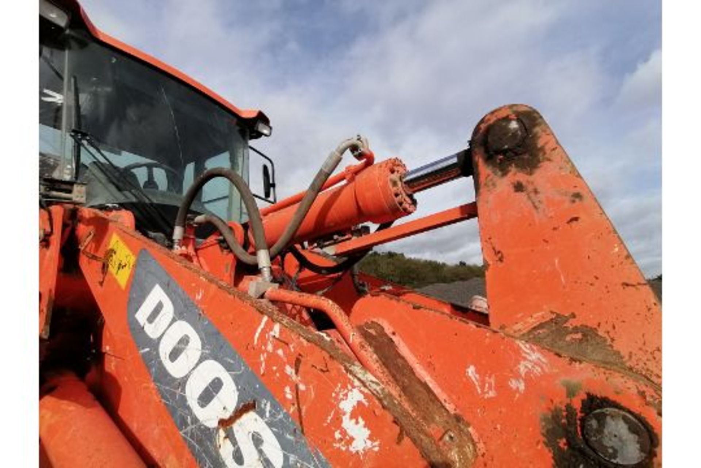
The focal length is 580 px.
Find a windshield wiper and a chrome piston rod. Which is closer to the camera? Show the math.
Windshield wiper: at (89, 139), depth ~ 292.4 cm
Chrome piston rod: at (439, 172), depth ~ 213.1 cm
Comparison: 213.1 < 292.4
Closer: chrome piston rod
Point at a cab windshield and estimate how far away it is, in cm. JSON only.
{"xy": [133, 131], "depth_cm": 312.1}
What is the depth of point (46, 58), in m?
2.884
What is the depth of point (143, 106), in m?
3.218
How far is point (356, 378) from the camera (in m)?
1.405
